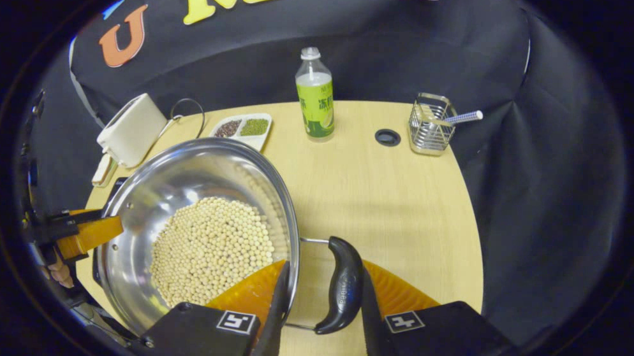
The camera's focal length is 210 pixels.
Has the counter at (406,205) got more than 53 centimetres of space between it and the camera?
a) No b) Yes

a

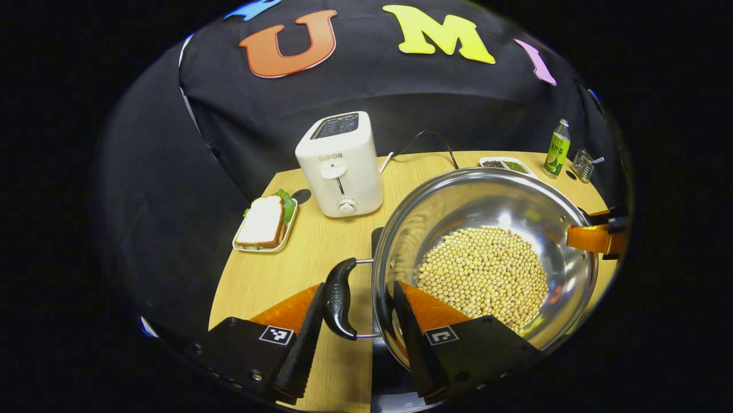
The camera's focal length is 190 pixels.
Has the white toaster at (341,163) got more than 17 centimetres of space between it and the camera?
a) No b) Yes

b

